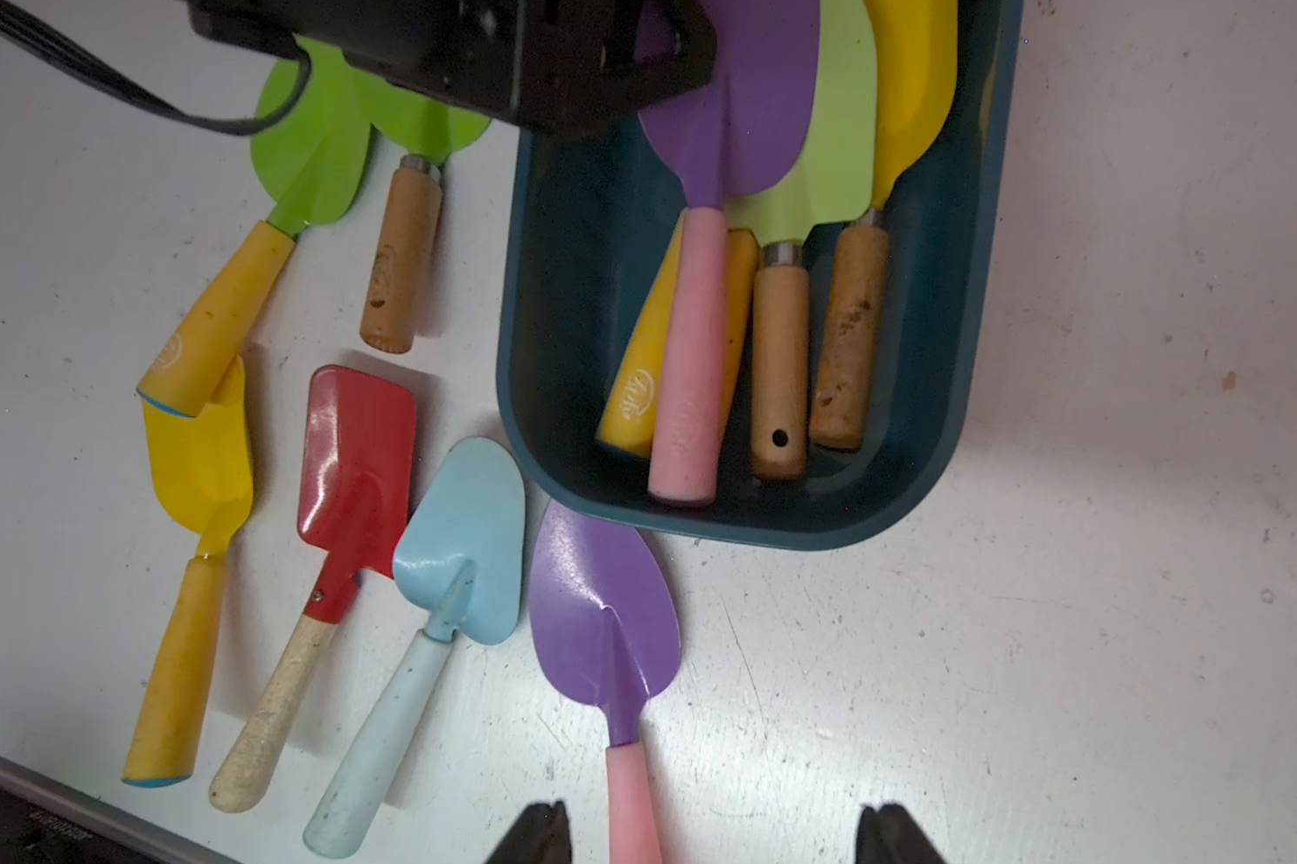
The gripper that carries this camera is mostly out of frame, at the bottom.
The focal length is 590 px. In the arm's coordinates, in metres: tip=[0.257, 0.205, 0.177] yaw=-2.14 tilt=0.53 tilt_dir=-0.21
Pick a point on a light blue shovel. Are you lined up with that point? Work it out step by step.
Light blue shovel: at (458, 546)
Going straight down, the gripper lands at: (807, 642)
Offset right in the image ≈ -0.168 m
Offset up in the image ≈ 0.036 m
Image right, in the arm's axes = (cos(yaw), sin(yaw)) = (cos(-2.14), sin(-2.14)) = (-0.539, -0.842)
Image up, in the arm's axes = (-sin(yaw), cos(yaw)) = (0.842, -0.539)
Move = offset right · image right + offset up · image up = -0.168 · (-0.539, -0.842) + 0.036 · (0.842, -0.539) = (0.121, 0.122) m
Goal = tip + move = (0.257, 0.205) + (0.121, 0.122) = (0.378, 0.327) m
Distance to move = √(0.121² + 0.122²) = 0.172 m
Lined up (within 0.02 m)? 0.172 ≥ 0.02, so no
